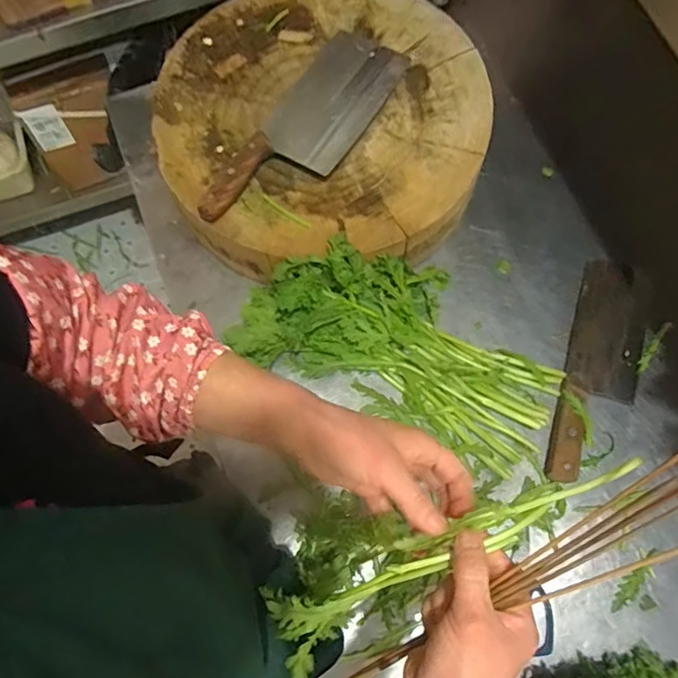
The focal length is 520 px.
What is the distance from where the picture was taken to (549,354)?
632 millimetres

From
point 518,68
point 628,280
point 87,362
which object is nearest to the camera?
point 87,362

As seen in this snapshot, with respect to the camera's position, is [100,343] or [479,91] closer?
[100,343]

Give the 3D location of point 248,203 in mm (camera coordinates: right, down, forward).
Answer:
(-107, -153, 634)

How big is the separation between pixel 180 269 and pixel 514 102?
528 millimetres

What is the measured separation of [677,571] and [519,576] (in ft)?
1.130

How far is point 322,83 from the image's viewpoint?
0.687 m

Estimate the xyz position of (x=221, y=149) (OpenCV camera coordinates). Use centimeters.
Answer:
(-14.3, -22.4, 66.4)

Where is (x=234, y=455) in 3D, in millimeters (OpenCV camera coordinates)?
(-122, 140, 598)

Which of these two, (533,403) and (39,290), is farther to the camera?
(533,403)

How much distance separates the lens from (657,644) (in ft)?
1.673

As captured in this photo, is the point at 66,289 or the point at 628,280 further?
the point at 628,280

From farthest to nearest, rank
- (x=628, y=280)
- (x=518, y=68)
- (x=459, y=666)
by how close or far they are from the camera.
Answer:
(x=518, y=68) → (x=628, y=280) → (x=459, y=666)

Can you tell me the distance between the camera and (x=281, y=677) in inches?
16.05

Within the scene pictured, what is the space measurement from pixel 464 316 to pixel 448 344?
0.049 meters

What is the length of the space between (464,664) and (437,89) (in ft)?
2.062

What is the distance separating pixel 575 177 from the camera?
31.38 inches

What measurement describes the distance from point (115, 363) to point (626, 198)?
0.714 metres

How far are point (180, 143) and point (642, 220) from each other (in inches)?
24.39

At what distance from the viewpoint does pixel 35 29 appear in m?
1.091

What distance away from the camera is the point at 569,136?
0.802 m

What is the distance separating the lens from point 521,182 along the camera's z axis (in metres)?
0.725

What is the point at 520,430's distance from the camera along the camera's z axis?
59.8cm
